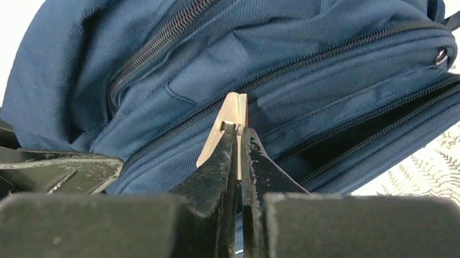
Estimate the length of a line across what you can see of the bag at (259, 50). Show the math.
Physical size ≈ 21.8 cm
Endpoints: (18, 50), (456, 50)
Size in the image = 456 − 18 = 438 px
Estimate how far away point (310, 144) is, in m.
0.179
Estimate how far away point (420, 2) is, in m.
0.183
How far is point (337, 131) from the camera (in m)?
0.178
